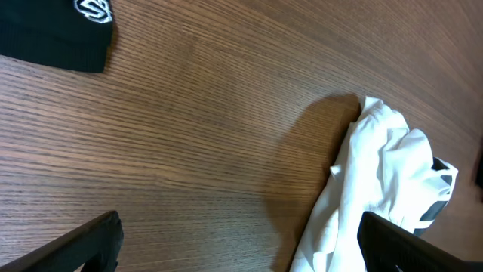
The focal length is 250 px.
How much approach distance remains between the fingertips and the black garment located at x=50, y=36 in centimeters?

5.1 cm.

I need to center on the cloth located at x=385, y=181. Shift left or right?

Right.

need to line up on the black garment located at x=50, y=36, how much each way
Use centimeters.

8.8 cm left / 6.4 cm up.

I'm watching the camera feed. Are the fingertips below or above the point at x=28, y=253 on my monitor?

Above.

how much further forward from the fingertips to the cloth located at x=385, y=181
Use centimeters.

11.6 cm.

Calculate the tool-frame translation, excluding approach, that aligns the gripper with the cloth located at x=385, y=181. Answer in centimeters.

13.5 cm right / 6.6 cm down.

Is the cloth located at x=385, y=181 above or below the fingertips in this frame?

Above.

